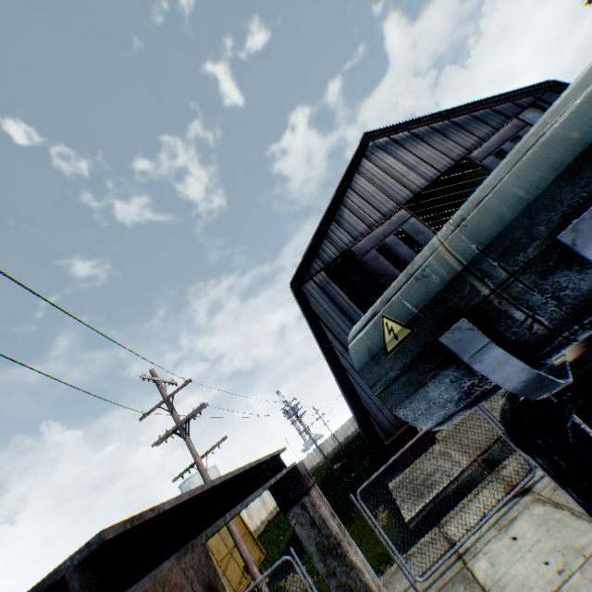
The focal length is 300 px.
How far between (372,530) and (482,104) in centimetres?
2685

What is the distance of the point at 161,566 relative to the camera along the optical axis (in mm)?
922

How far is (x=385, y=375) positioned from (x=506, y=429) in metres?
1.77

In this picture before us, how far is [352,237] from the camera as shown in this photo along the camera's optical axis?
19.2 meters

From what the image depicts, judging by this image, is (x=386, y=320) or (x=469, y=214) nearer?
(x=469, y=214)

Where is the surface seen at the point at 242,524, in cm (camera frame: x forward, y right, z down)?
(1733, -311, 1340)

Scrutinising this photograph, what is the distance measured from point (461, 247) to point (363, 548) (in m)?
12.8

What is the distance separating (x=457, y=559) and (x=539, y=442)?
589 centimetres

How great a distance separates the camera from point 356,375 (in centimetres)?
1603

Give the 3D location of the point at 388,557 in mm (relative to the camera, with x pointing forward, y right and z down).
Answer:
(8773, 2755, 7745)

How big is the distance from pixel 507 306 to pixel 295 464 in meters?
2.30

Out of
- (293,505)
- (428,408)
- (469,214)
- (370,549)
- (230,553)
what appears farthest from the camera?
(230,553)

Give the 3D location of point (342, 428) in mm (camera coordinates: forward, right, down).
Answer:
(73438, 11589, 32932)

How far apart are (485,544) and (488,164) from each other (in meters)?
20.8

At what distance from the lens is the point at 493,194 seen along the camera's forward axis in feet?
4.26

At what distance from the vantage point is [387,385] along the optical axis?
1.60m

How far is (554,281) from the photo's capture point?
1.13m

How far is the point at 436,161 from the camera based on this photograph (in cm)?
2019

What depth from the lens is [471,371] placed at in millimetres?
1390

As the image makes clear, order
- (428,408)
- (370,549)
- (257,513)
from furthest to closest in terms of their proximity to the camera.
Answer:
(257,513) → (370,549) → (428,408)

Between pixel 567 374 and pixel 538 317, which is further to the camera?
pixel 567 374

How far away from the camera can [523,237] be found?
1.17m

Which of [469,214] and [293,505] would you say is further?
[293,505]
